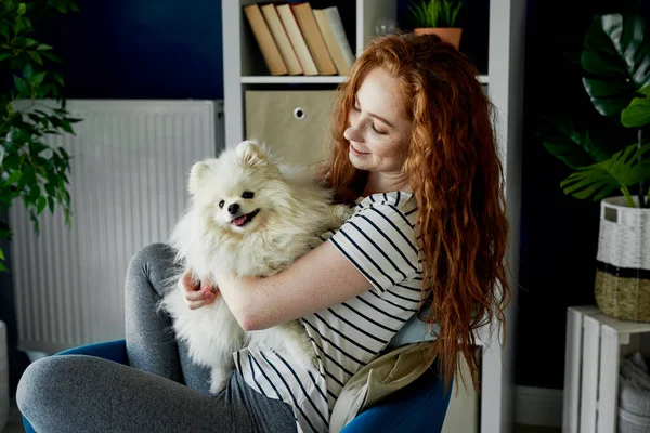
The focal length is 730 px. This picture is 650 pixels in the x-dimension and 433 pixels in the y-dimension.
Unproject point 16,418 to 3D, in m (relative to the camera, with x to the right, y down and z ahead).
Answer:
(-1.18, 0.77, 2.80)

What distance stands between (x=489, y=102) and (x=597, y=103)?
3.40ft

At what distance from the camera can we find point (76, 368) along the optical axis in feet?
4.23

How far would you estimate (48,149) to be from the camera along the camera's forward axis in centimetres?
284

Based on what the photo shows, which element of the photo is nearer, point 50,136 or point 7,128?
point 7,128

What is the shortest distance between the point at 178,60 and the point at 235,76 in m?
0.69

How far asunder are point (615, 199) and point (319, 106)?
3.22 feet

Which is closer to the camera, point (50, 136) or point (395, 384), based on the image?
point (395, 384)

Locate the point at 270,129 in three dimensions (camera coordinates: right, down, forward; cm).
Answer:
(-17, -27, 231)

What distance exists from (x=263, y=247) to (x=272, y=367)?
22 cm

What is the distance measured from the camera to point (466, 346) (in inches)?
55.1

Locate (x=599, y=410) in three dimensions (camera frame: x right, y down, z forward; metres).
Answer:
(0.85, 0.60, 2.27)

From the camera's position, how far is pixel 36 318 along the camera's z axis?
305 cm

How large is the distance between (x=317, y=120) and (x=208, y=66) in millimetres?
809

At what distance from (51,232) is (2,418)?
29.2 inches

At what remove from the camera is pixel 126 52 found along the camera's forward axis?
2.96 m

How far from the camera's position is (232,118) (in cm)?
233

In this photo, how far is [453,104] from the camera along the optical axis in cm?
129

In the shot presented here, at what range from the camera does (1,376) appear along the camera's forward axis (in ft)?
8.50

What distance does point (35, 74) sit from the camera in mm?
2375

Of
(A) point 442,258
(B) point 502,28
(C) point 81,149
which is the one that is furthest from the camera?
(C) point 81,149

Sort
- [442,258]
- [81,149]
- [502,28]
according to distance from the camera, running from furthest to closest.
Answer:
[81,149] → [502,28] → [442,258]

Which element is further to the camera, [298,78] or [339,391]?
[298,78]
